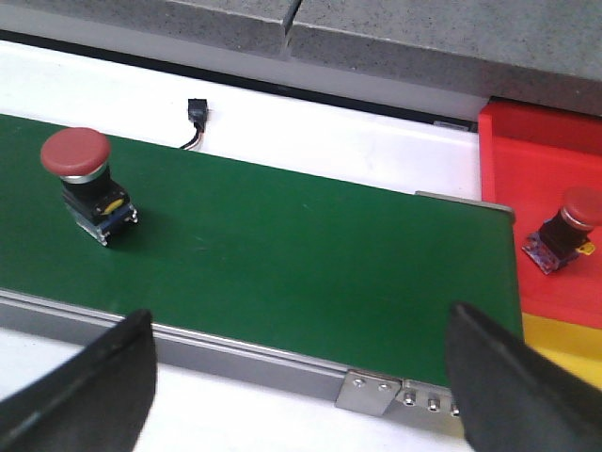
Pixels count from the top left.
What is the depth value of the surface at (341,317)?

Approx. 29.8 cm

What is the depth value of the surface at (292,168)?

Approx. 46.9 cm

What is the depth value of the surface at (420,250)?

Approx. 33.4 cm

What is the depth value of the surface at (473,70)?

Approx. 45.4 cm

